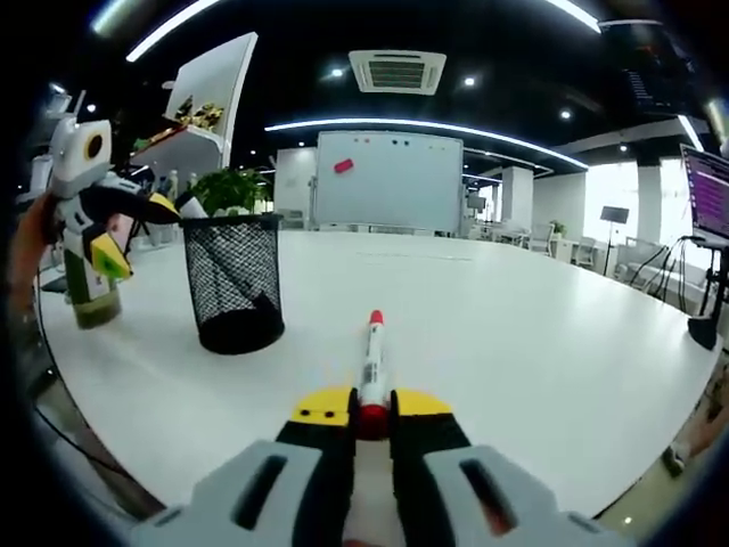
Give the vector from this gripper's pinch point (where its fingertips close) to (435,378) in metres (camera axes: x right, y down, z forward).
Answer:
(0.026, 0.012, 0.012)

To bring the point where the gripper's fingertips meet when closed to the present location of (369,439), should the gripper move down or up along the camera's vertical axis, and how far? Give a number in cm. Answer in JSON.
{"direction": "down", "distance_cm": 2.3}

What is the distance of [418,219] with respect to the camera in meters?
1.398

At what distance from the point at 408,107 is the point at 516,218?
404.6cm

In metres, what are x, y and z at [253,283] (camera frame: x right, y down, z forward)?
(-0.086, 0.007, 0.151)

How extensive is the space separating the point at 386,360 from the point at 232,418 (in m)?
0.107

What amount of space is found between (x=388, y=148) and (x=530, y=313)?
1.319 metres

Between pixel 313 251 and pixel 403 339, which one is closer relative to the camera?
pixel 403 339

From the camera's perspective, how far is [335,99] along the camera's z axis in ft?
10.326

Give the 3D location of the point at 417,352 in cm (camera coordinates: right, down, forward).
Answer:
(3.0, 5.9, 17.1)

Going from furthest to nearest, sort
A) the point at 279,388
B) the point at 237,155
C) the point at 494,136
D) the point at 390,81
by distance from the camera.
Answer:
the point at 237,155 > the point at 494,136 > the point at 390,81 > the point at 279,388

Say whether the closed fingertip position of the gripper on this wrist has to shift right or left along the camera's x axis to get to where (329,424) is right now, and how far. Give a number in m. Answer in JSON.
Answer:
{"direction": "left", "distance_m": 0.027}

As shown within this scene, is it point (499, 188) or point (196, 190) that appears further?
point (499, 188)

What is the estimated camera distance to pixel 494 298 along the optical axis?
0.296m

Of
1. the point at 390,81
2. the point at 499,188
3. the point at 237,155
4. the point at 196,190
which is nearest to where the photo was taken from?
the point at 196,190

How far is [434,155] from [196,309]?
1439mm

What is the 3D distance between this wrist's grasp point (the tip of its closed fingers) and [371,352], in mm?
25

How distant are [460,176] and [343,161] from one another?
71.2 centimetres

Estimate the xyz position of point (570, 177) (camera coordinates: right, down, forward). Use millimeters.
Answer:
(4867, -2440, 4247)

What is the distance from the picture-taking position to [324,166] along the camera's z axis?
133.4cm

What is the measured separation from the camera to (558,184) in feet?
15.467

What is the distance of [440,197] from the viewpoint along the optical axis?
1355 mm

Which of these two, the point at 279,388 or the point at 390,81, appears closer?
the point at 279,388

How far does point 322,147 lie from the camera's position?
4.274ft

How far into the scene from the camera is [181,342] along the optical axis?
0.144 meters

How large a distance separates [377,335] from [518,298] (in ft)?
0.776

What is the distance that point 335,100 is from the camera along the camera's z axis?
319.9 cm
